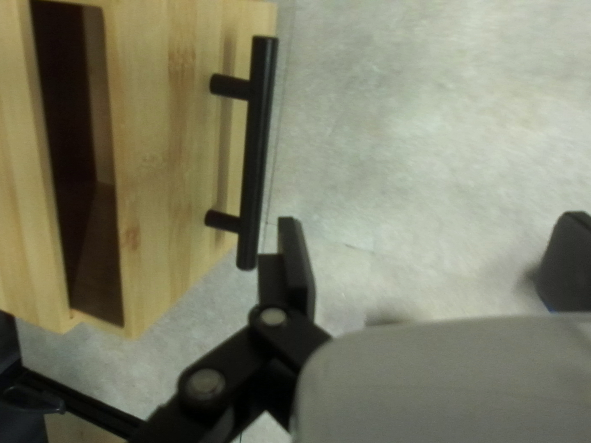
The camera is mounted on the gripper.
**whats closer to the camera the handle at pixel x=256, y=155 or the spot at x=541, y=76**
The handle at pixel x=256, y=155

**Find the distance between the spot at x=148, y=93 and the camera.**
17.1 centimetres

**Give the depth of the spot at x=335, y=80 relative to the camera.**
28.6 centimetres

